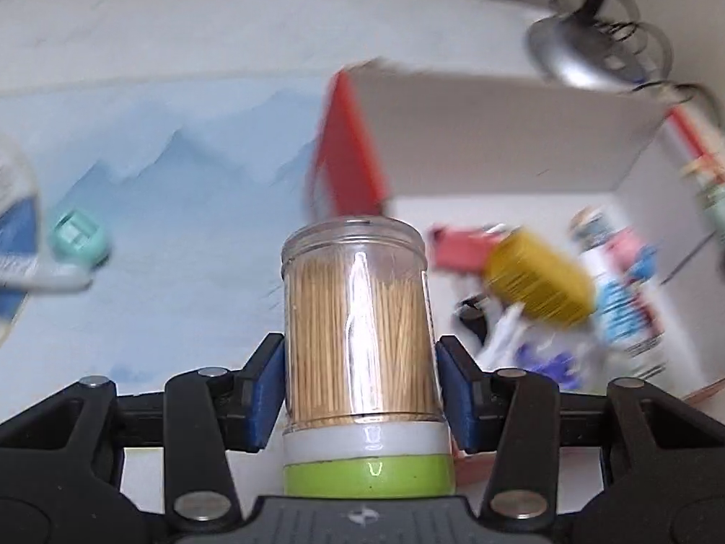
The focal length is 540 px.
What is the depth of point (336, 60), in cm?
47.6
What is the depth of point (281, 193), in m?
0.364
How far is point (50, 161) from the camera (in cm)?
33.3
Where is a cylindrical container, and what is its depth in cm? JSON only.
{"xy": [365, 415], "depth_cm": 11.9}
